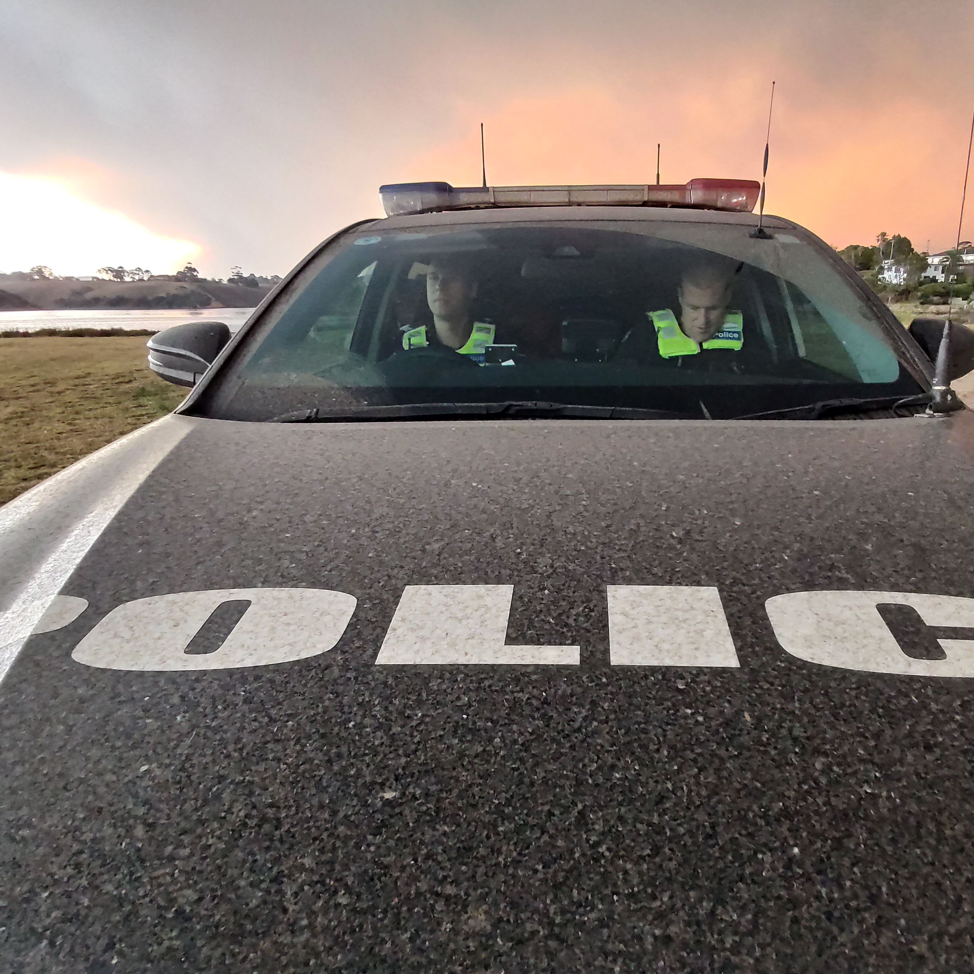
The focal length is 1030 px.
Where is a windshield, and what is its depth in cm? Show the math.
Location: (563, 323)
Opposite edges: (243, 343), (878, 318)
Size in the image = √((878 − 243)² + (343 − 318)²) = 635 px
Real size ≈ 131.2 cm
Distance = focal length × real size ÷ size in the image = 1030 × 131.2 ÷ 635 = 212.8 cm
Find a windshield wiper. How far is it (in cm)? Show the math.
Location: (476, 410)
Opposite edges: (269, 420), (689, 414)
Size in the image = √((689 − 269)² + (420 − 414)²) = 420 px
Real size ≈ 77.1 cm
Distance = focal length × real size ÷ size in the image = 1030 × 77.1 ÷ 420 = 189.1 cm
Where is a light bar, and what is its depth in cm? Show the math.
Location: (573, 195)
Opposite edges: (379, 195), (757, 192)
Size in the image = √((757 − 379)² + (195 − 192)²) = 378 px
Real size ≈ 103.7 cm
Distance = focal length × real size ÷ size in the image = 1030 × 103.7 ÷ 378 = 282.6 cm
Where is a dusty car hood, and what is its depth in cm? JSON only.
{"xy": [568, 776], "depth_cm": 108.5}
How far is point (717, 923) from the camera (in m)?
0.980
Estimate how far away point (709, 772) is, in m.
1.091
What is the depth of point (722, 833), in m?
1.039
